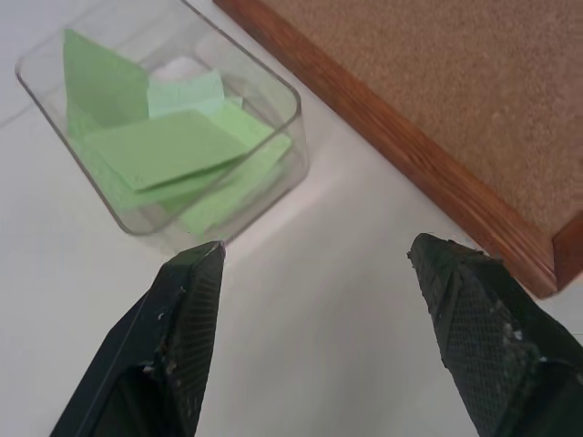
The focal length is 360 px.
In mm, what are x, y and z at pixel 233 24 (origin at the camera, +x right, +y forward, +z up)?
(-46, 278, 156)

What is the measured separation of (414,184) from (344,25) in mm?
129

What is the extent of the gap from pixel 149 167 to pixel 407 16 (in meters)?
0.200

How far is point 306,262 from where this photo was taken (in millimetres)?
199

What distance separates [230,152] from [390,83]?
11.0 centimetres

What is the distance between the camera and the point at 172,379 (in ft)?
0.203

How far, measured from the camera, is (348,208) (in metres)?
0.208

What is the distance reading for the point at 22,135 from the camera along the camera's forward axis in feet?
0.891

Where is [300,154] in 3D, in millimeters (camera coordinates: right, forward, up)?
(5, 210, 40)

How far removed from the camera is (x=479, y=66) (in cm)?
21.7

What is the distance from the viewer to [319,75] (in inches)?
9.12

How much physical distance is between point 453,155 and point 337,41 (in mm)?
116

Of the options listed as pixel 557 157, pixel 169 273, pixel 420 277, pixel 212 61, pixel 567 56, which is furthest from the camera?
pixel 212 61

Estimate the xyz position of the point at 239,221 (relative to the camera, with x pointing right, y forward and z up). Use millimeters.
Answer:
(-31, 208, 0)

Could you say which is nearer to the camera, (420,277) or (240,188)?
(420,277)

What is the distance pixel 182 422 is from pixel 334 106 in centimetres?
20.6

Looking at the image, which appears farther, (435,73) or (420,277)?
(435,73)

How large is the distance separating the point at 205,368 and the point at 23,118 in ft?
0.981

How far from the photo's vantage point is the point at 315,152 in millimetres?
226

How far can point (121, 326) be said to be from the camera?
6.4cm

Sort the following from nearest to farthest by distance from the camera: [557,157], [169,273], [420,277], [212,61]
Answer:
[169,273] < [420,277] < [557,157] < [212,61]

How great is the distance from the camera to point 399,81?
0.735ft
